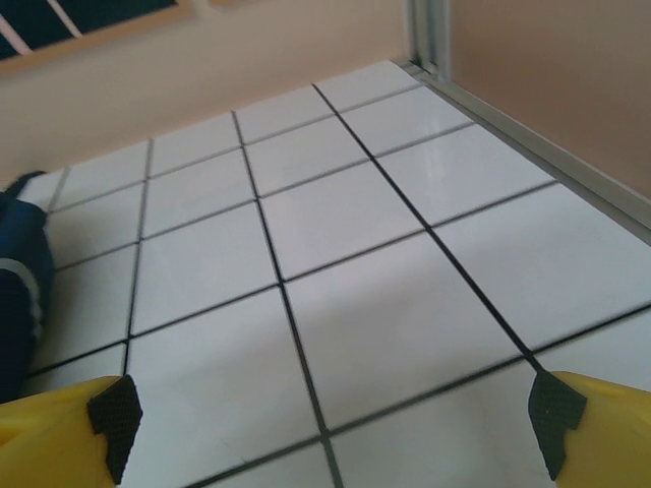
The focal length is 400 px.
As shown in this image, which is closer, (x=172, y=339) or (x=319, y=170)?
(x=172, y=339)

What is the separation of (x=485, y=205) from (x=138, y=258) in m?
0.253

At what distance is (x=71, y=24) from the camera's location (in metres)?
0.408

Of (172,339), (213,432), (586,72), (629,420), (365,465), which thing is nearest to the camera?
(629,420)

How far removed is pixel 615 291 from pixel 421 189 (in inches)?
5.30

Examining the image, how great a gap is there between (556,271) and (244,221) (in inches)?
8.34

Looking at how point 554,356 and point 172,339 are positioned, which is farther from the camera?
point 172,339

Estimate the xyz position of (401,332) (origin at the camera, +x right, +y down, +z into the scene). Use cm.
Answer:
(3.9, 4.4, 20.8)

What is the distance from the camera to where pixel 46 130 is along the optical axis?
0.456 m

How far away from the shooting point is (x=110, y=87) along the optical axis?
0.449 meters

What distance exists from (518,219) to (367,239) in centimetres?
9.4

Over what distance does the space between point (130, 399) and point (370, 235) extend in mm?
196

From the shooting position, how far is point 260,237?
0.290m

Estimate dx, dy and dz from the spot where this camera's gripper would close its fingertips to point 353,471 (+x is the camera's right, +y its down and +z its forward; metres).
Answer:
(0.010, 0.058, 0.072)

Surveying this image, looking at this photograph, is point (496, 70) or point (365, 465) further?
point (496, 70)

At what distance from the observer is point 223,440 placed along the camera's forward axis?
18.7 centimetres

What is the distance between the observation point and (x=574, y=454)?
0.255 ft

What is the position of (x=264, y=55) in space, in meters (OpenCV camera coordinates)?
(-0.071, -0.228, 0.472)

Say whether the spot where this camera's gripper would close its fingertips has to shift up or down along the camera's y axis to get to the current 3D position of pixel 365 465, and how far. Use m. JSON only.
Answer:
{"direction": "down", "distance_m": 0.056}

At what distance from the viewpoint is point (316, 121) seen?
16.10 inches

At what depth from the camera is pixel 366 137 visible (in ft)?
1.181

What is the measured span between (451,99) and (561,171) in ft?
0.514

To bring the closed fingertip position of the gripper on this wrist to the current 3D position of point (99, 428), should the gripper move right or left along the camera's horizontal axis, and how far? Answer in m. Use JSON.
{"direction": "left", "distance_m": 0.047}

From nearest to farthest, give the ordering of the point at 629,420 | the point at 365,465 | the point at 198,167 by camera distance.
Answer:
the point at 629,420, the point at 365,465, the point at 198,167

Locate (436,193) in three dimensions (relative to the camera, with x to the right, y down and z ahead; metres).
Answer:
(0.078, -0.038, 0.282)

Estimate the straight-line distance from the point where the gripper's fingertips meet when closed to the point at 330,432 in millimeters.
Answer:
98

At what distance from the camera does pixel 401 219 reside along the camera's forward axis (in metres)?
0.271
